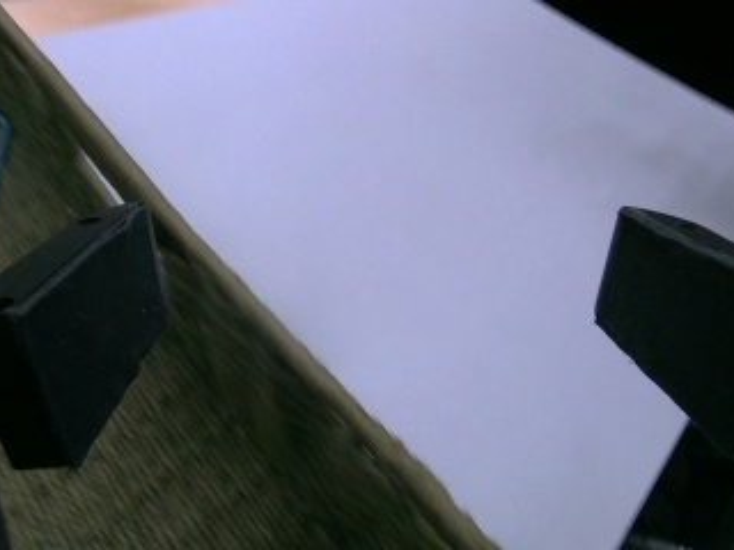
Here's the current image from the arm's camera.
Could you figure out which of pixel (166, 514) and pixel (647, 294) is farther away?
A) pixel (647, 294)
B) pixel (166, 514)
B
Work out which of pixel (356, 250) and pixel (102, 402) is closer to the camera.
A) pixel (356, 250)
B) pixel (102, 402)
B
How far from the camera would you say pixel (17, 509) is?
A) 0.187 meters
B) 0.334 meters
A
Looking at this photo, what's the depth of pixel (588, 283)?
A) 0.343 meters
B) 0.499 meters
A
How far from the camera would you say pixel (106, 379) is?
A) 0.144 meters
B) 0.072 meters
B
